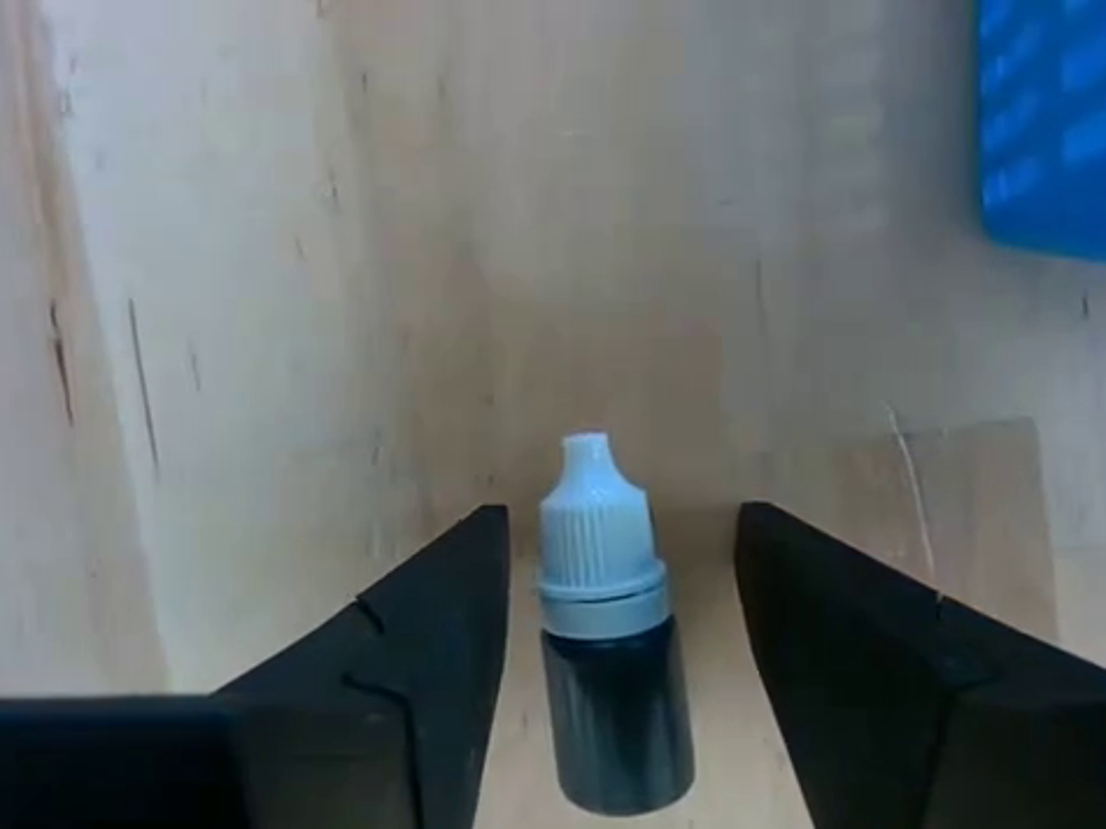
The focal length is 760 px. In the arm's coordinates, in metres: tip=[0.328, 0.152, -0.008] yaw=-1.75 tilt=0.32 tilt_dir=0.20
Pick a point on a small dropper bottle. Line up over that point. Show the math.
Small dropper bottle: pixel (611, 648)
Where the gripper would land: (641, 542)
Gap right in the image ≈ -0.003 m
Gap up in the image ≈ -0.010 m
Image right, in the arm's axes = (cos(yaw), sin(yaw)) = (cos(-1.75), sin(-1.75)) = (-0.178, -0.984)
Image up, in the arm's axes = (-sin(yaw), cos(yaw)) = (0.984, -0.178)
Move = gap right × image right + gap up × image up = -0.003 × (-0.178, -0.984) + (-0.010) × (0.984, -0.178) = (-0.009, 0.005) m
New position = tip + move = (0.328, 0.152) + (-0.009, 0.005) = (0.319, 0.157) m
Distance to move = √((-0.009)² + 0.005²) = 0.010 m
Lined up to begin with (within 0.02 m)? 0.010 < 0.02, so yes
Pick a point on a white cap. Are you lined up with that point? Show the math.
White cap: pixel (601, 585)
Where the gripper would land: (641, 542)
Gap right in the image ≈ -0.005 m
Gap up in the image ≈ -0.002 m
Image right, in the arm's axes = (cos(yaw), sin(yaw)) = (cos(-1.75), sin(-1.75)) = (-0.178, -0.984)
Image up, in the arm's axes = (-sin(yaw), cos(yaw)) = (0.984, -0.178)
Move = gap right × image right + gap up × image up = -0.005 × (-0.178, -0.984) + (-0.002) × (0.984, -0.178) = (-0.001, 0.005) m
New position = tip + move = (0.328, 0.152) + (-0.001, 0.005) = (0.327, 0.157) m
Distance to move = √((-0.001)² + 0.005²) = 0.005 m
Lined up (within 0.02 m)? 0.005 < 0.02, so yes
